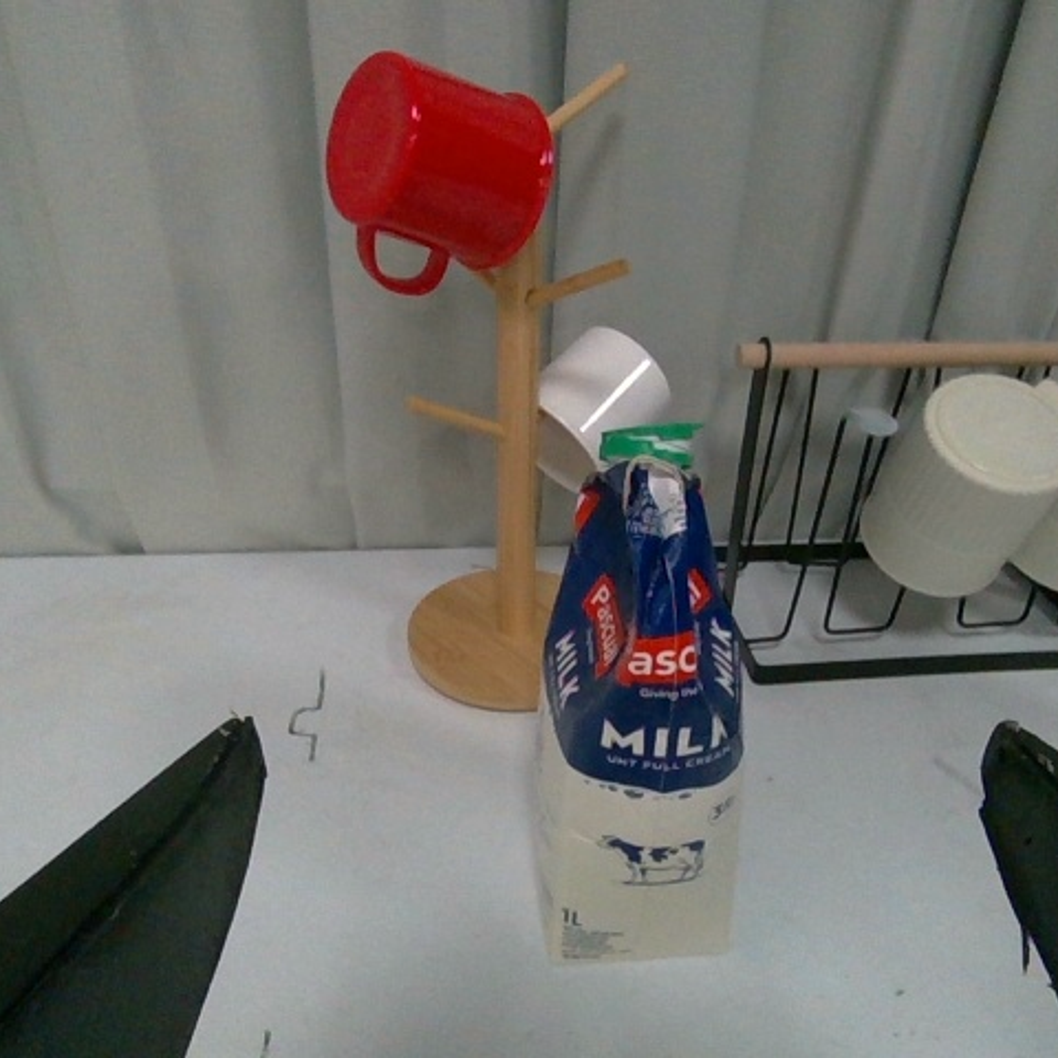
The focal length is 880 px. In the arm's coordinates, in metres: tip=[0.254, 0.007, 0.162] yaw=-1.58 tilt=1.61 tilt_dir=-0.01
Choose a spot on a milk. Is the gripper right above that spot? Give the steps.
Milk: pixel (642, 706)
Spot straight below the gripper: below the picture
Gap right in the picture ≈ 0.031 m
Gap up in the picture ≈ 0.135 m
Picture right, in the arm's axes = (cos(yaw), sin(yaw)) = (cos(-1.58), sin(-1.58)) = (-0.009, -1.000)
Picture up, in the arm's axes = (-sin(yaw), cos(yaw)) = (1.000, -0.009)
Move = gap right · picture right + gap up · picture up = 0.031 · (-0.009, -1.000) + 0.135 · (1.000, -0.009) = (0.135, -0.032) m
New position = tip + move = (0.254, 0.007) + (0.135, -0.032) = (0.389, -0.025) m
Distance to move = √(0.135² + (-0.032)²) = 0.139 m
Lined up (within 0.02 m)? 0.139 ≥ 0.02, so no
